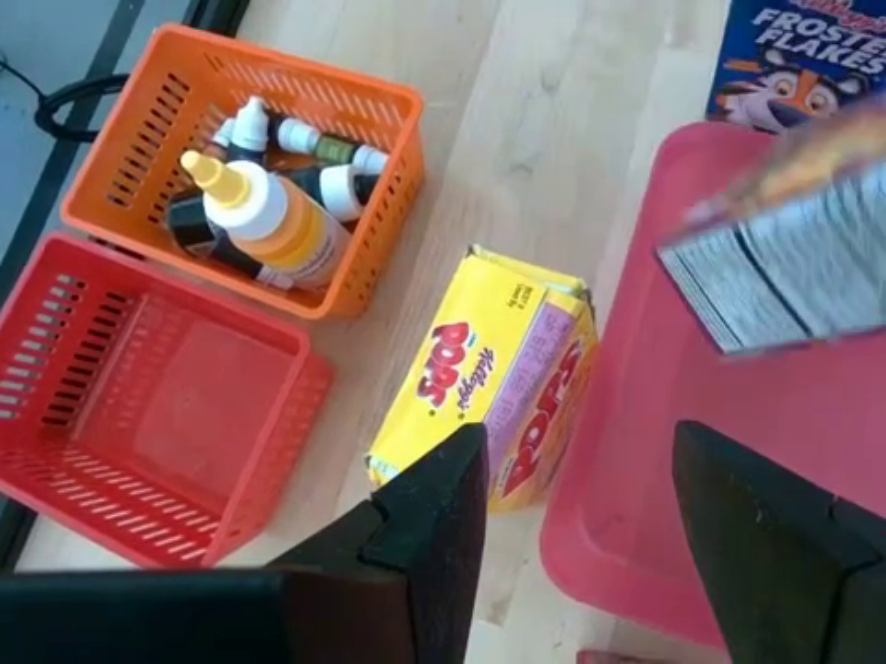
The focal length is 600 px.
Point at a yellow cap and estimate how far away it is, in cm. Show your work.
Pixel: (224, 183)
Edges: (181, 161), (245, 197)
Apparent size = √((245 − 181)² + (197 − 161)²) = 73 px
Real size ≈ 2.5 cm
Distance = focal length × real size ÷ apparent size = 600 × 2.5 ÷ 73 = 20.5 cm
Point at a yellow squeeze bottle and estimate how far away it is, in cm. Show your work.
Pixel: (277, 222)
Edges: (238, 245), (283, 178)
Apparent size = √((283 − 238)² + (245 − 178)²) = 81 px
Real size ≈ 3.1 cm
Distance = focal length × real size ÷ apparent size = 600 × 3.1 ÷ 81 = 23.0 cm
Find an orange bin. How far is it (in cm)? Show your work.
Pixel: (198, 72)
Edges: (115, 108), (403, 221)
Apparent size = √((403 − 115)² + (221 − 108)²) = 309 px
Real size ≈ 15.0 cm
Distance = focal length × real size ÷ apparent size = 600 × 15.0 ÷ 309 = 29.1 cm
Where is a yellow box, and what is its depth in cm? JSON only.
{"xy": [499, 375], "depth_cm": 16.2}
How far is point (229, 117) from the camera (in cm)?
33.8
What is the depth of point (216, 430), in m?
0.30
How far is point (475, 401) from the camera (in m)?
0.16
